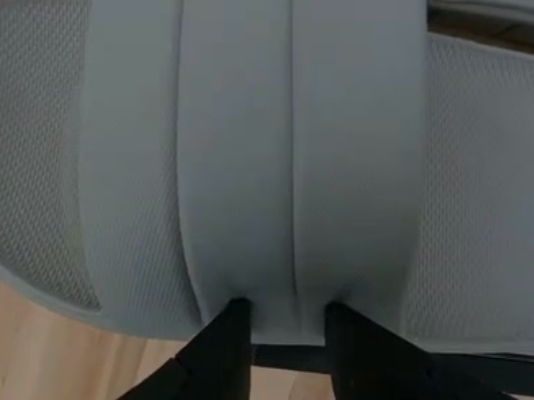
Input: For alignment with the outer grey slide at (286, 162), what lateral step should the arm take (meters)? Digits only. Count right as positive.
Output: -0.001
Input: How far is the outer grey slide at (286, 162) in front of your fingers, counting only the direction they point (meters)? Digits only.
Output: 0.011
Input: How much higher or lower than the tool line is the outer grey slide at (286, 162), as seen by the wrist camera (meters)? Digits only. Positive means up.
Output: 0.038
